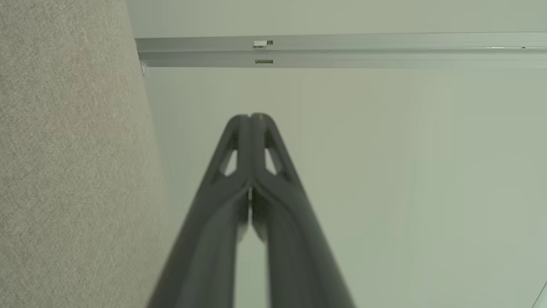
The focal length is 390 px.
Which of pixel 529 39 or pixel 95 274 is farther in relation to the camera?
pixel 529 39

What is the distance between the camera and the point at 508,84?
71.4 centimetres

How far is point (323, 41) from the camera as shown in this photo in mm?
666

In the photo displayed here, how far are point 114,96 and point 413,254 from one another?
84.8 cm

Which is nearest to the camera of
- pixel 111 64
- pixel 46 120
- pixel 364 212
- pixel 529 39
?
pixel 46 120

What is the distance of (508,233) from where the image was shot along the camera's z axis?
0.93m

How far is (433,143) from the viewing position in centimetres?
79.1

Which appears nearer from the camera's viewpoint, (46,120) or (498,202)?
(46,120)

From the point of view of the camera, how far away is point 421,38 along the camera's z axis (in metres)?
0.66

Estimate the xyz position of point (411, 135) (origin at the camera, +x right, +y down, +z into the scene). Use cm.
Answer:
(27.0, -3.8, 78.1)

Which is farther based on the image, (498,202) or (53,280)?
(498,202)

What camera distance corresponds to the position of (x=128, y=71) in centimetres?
36.0

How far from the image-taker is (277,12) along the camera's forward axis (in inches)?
25.03

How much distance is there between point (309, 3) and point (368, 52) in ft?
0.46

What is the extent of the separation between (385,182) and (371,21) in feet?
1.18

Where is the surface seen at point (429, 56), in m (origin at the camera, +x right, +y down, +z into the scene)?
(0.274, -0.173, 0.684)

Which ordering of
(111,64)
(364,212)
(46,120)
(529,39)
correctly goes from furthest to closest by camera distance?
(364,212), (529,39), (111,64), (46,120)

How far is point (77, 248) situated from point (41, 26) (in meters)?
0.16

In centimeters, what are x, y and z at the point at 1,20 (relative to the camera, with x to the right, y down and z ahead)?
(-14.8, -7.2, 18.8)

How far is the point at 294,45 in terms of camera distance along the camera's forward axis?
0.67 m

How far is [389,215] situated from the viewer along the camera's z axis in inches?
35.57

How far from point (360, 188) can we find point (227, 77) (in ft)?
1.25

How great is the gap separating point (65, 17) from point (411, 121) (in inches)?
25.90
